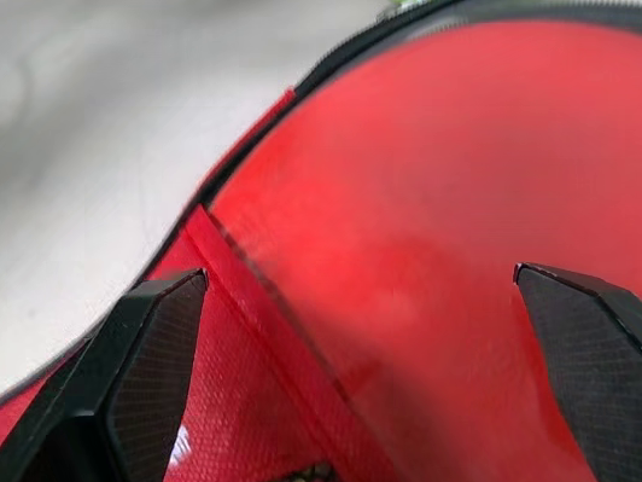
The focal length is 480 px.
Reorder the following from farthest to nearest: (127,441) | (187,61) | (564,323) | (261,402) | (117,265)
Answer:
(187,61), (117,265), (261,402), (564,323), (127,441)

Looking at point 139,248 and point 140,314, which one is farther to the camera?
point 139,248

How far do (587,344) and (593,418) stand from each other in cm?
1.2

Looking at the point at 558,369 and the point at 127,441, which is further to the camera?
the point at 558,369

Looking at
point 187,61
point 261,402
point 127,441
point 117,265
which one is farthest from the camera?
point 187,61

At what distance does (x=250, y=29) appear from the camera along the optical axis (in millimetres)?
222

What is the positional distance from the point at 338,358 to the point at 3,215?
174 mm

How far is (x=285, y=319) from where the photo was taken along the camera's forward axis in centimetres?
12.1

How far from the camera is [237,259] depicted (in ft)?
0.44

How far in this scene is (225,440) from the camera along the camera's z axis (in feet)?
0.36

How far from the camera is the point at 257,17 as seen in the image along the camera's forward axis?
225 millimetres

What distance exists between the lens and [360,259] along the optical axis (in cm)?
12.4

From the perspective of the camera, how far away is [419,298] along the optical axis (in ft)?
0.38

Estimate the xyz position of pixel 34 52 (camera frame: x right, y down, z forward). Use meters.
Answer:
(-0.161, -0.106, 0.260)

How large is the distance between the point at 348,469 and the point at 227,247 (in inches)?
2.68

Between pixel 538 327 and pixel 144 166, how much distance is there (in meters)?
0.16

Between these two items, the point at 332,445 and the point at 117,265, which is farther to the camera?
the point at 117,265

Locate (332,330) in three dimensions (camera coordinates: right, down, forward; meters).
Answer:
(0.003, 0.022, 0.116)

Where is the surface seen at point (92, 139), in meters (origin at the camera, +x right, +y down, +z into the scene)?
(-0.104, -0.046, 0.213)

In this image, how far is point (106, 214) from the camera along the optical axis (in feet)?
0.62

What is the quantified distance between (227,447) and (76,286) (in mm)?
100

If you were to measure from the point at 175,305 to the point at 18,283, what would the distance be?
0.445 ft

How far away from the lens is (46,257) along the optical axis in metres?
0.19
